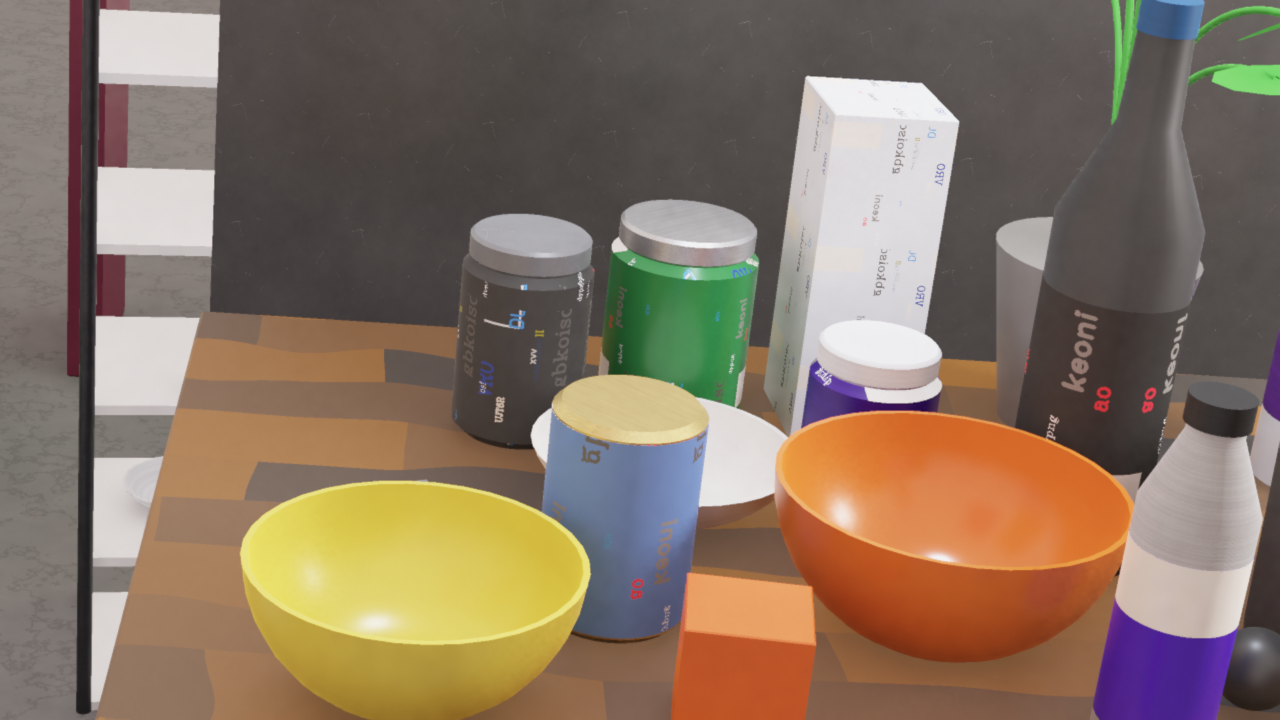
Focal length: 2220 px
camera range gap the spot at <162, 312> over the bowl at <952, 517> = 7.8ft.
depth at the spot at <560, 19> = 5.0ft.
estimated depth of the box at <857, 221> = 4.1ft.
depth of the jar at <681, 298> = 4.1ft.
nearer to lens (the block at <743, 650> / the spot at <1106, 407>) = The block at <743, 650>.
estimated depth of the spot at <806, 50> = 5.1ft.
closest between the spot at <106, 318> and the spot at <860, 225> = The spot at <860, 225>.
camera depth of the spot at <418, 656> = 3.0ft.
